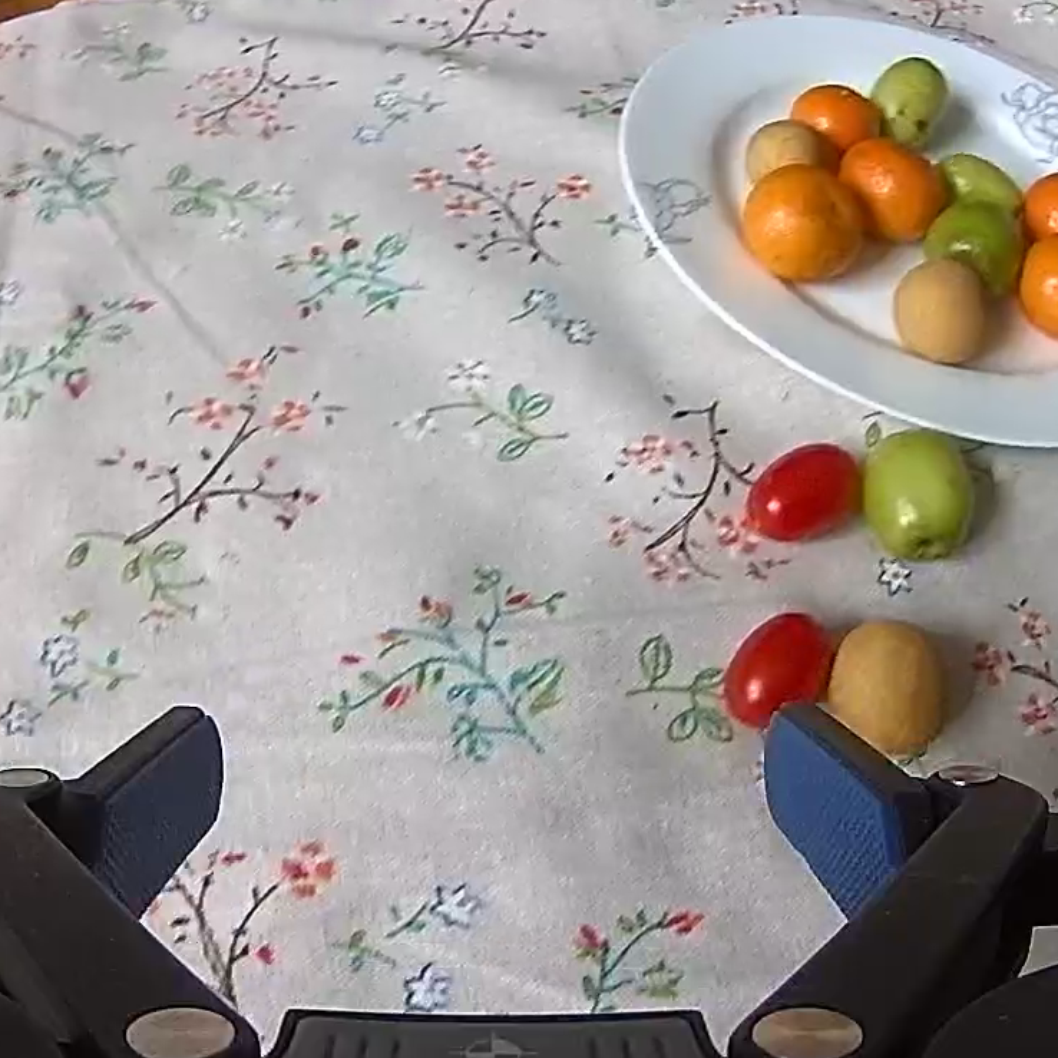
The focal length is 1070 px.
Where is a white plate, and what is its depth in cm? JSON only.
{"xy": [690, 119], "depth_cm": 33.0}
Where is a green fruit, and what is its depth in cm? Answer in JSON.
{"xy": [912, 480], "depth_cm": 23.6}
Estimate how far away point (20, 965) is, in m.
0.069
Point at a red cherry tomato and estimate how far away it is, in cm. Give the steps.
Pixel: (777, 668)
Opposite edges: (722, 696), (830, 639)
Apparent size = √((830 − 722)² + (696 − 639)²) = 122 px
Real size ≈ 2.6 cm
Depth = focal length × real size / apparent size = 1070 × 2.6 / 122 = 22.8 cm
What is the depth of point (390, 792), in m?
0.210
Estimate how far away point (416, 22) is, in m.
0.379
